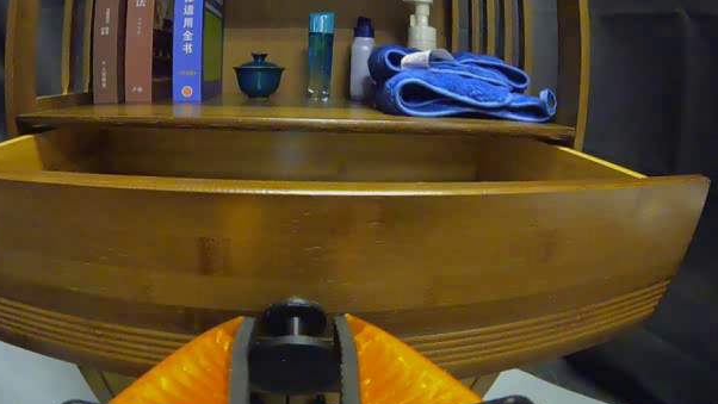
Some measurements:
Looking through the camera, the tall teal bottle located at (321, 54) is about 52.9 centimetres away.
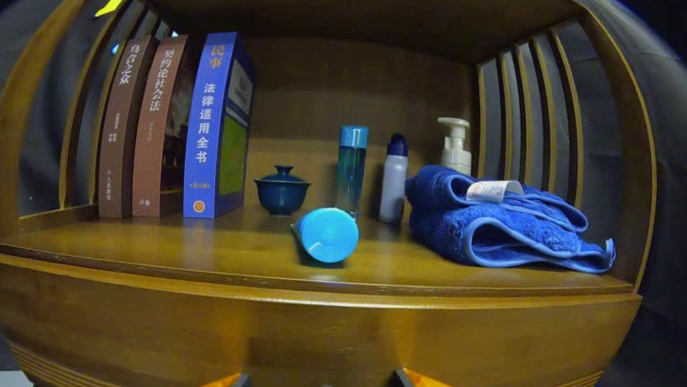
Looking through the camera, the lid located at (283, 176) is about 39.4 centimetres away.
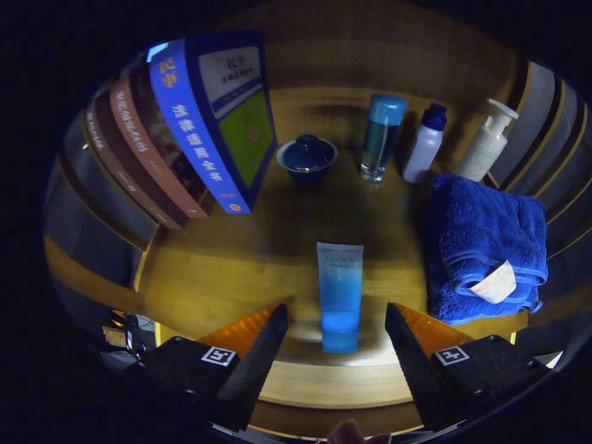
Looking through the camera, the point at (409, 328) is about 8.8 centimetres away.
